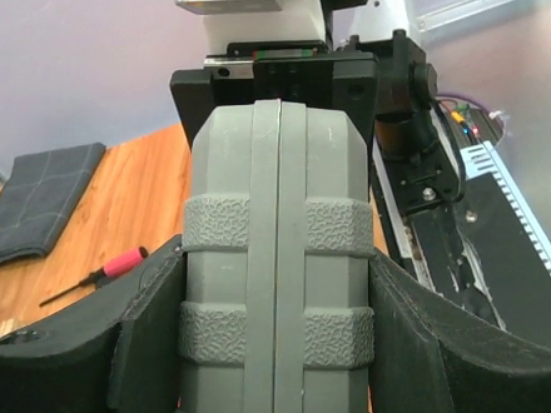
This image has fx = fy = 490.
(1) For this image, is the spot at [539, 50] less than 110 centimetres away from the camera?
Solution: Yes
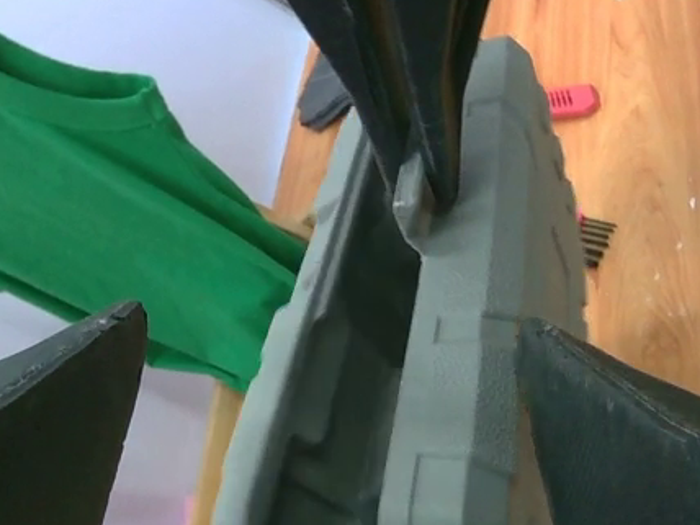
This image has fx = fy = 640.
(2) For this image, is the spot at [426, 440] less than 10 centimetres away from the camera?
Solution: No
